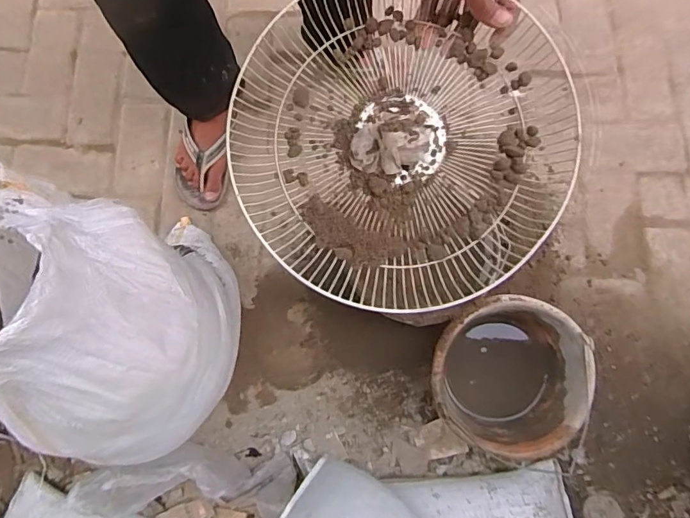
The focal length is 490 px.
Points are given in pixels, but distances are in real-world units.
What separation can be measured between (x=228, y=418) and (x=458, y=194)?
2.017 ft

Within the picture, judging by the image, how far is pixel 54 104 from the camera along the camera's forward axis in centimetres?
99.8

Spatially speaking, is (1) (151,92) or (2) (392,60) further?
(1) (151,92)

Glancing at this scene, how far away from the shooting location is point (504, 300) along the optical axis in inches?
30.52

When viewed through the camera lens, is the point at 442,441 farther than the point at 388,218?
Yes

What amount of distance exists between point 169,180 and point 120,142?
5.31 inches

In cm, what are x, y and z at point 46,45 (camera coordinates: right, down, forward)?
(-64.3, -46.2, 101.3)

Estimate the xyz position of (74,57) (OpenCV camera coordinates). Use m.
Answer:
(-0.580, -0.433, 1.009)

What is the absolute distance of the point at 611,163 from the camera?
948 mm

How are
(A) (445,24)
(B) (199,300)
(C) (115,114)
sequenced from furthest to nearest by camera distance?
(C) (115,114) → (B) (199,300) → (A) (445,24)

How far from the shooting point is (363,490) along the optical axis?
722 millimetres

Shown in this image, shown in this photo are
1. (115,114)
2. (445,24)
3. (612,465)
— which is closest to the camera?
(445,24)

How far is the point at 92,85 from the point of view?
3.278 ft

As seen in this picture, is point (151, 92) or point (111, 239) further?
point (151, 92)

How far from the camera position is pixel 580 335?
0.766m

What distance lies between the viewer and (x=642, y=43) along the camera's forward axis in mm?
969

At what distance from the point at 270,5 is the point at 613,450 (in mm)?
1084

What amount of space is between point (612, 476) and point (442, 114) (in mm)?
710

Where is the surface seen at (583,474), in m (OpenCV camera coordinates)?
(0.404, 0.359, 0.873)

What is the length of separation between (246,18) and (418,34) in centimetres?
63.5

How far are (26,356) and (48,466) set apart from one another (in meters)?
0.622

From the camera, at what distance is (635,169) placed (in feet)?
3.094

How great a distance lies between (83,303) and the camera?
43.9 cm
